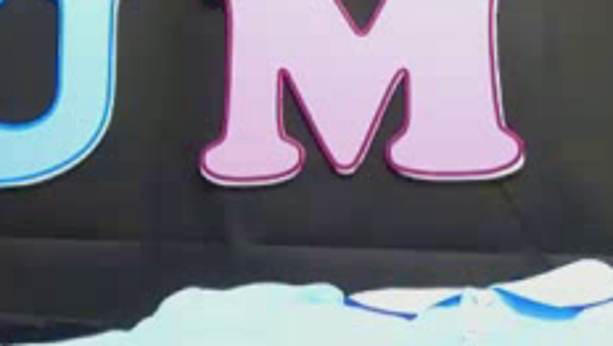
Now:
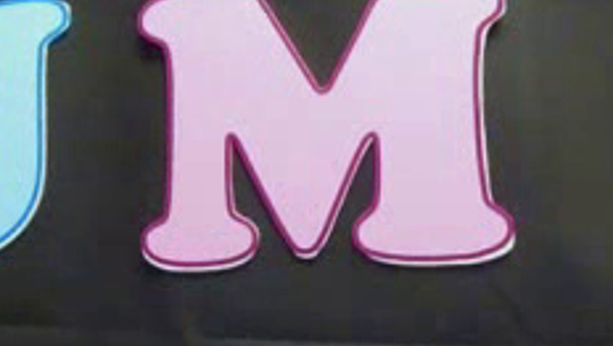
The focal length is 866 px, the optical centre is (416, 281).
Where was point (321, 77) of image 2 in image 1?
[360, 24]
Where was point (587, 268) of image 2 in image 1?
[585, 186]
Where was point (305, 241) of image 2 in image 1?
[344, 159]
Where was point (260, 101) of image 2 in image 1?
[309, 42]
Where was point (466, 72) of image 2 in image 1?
[482, 22]
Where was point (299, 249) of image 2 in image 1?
[339, 166]
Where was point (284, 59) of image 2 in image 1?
[329, 8]
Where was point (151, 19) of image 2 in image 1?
out of view
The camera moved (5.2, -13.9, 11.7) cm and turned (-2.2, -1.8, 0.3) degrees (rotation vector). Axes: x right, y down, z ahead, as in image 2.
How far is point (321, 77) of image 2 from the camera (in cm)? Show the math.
Match in image 1: (360, 24)
Lens distortion: too large to triangulate
Depth by eye ≈ 76.4 cm
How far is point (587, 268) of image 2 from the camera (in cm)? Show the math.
Match in image 1: (585, 186)
Lens distortion: too large to triangulate
Depth by eye ≈ 76.7 cm
